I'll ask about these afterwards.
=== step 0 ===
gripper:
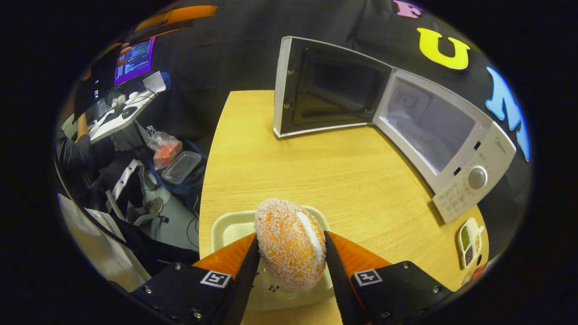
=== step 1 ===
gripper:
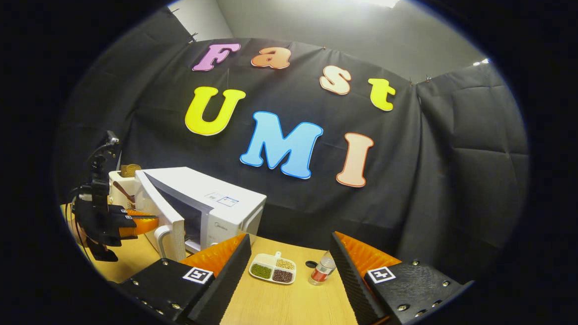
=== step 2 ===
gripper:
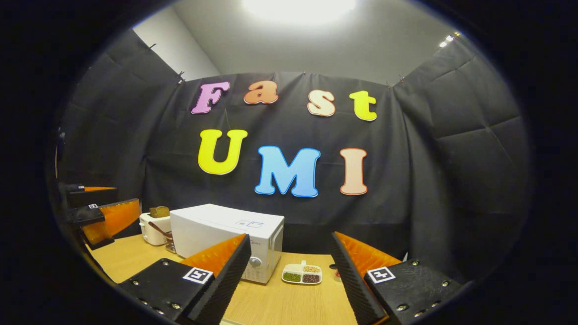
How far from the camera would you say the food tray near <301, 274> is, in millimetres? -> About 460 mm
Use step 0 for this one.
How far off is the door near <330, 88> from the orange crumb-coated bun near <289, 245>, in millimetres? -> About 337 mm
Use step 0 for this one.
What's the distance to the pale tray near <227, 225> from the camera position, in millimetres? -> About 201 mm
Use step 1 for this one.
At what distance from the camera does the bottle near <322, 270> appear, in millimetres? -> About 351 mm
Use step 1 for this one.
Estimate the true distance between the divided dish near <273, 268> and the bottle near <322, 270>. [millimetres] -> About 166 mm
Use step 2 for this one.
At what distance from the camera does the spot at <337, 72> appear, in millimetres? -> About 2085 mm
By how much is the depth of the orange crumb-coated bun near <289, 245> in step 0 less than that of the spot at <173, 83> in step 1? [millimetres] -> 642 mm
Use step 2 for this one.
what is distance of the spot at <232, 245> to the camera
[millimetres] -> About 115 mm
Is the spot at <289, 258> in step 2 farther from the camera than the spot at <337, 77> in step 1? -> Nope
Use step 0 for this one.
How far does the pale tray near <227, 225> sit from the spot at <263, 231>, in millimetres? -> About 111 mm
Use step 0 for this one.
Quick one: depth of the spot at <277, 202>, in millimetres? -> About 143 mm
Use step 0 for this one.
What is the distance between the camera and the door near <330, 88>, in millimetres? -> About 307 mm
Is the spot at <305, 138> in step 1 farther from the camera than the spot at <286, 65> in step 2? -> Nope
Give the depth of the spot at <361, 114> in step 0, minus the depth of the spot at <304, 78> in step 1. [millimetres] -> -327 mm
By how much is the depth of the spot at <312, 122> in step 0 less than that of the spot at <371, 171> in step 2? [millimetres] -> 441 mm
